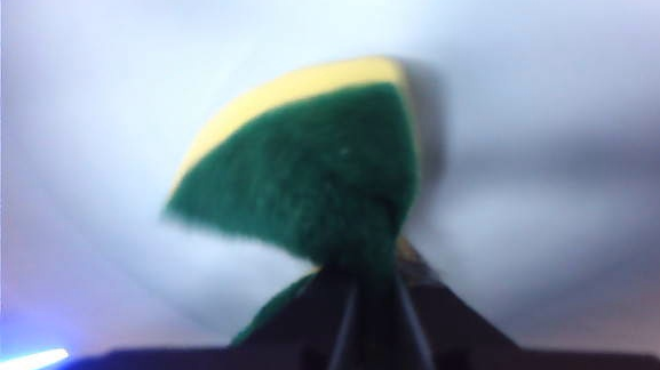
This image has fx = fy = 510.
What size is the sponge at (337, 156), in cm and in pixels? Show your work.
Actual size ≈ 8.1 cm
Endpoints: (215, 116), (417, 182)
Apparent size = sqrt((417 - 215)^2 + (182 - 116)^2) = 213 px
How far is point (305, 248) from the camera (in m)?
0.129
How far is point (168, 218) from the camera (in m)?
0.205
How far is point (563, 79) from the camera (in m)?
0.177
